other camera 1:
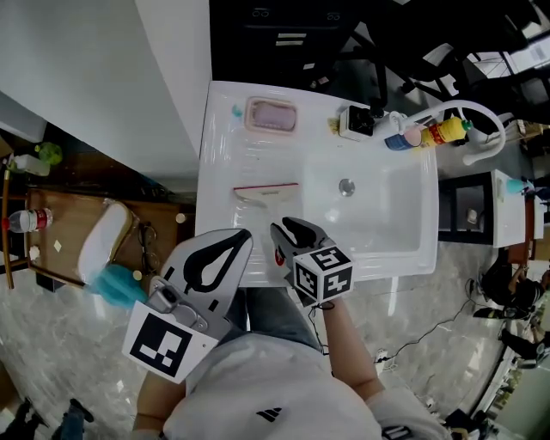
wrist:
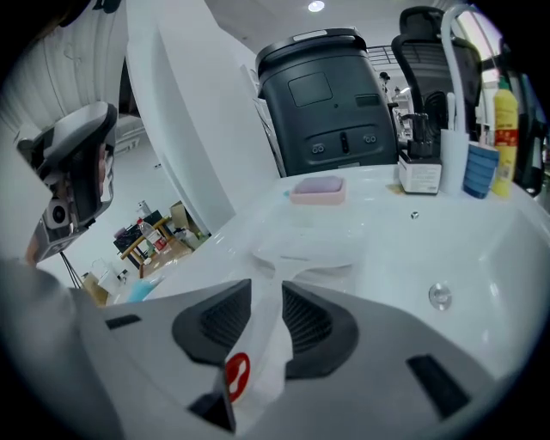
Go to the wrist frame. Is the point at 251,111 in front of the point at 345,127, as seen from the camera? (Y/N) Y
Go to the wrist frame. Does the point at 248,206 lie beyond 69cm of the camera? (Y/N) N
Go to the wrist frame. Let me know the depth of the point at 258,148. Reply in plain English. I'd say 35.0cm.
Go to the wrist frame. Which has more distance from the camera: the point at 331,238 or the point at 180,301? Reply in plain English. Farther: the point at 331,238
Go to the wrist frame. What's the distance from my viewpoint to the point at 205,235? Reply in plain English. I'd say 116.5cm.
